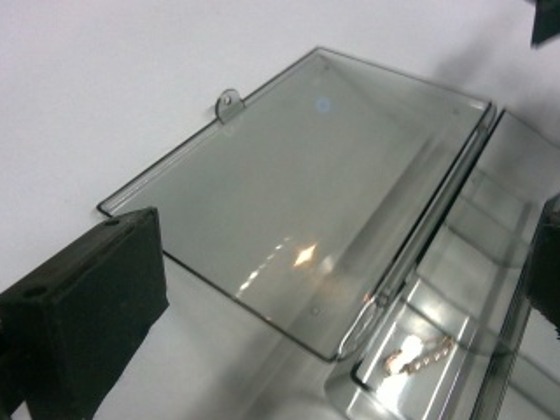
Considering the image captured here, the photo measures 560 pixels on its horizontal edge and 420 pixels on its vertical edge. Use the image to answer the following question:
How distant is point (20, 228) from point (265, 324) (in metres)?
0.111

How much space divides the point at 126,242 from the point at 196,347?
0.096 meters

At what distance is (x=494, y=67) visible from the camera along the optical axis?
0.309 m

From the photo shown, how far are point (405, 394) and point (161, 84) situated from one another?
0.205 m

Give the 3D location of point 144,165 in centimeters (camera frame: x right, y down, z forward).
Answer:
(-6.7, -2.2, 19.5)

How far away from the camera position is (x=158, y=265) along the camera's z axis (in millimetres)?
86

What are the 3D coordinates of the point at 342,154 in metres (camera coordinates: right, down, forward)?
(0.037, -0.033, 0.225)

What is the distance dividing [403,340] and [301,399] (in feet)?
0.181

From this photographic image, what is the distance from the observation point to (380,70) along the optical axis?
27.3 cm

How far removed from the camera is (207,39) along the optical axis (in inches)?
9.88

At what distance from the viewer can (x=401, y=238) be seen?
0.203 metres

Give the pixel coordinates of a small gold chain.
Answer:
(415, 352)

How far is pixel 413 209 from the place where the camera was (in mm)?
215

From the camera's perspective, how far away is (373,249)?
0.643ft

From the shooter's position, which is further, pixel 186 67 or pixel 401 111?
pixel 401 111

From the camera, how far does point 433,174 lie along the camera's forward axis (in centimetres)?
23.2

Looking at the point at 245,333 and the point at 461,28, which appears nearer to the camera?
the point at 245,333

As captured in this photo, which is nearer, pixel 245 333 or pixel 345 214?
pixel 245 333
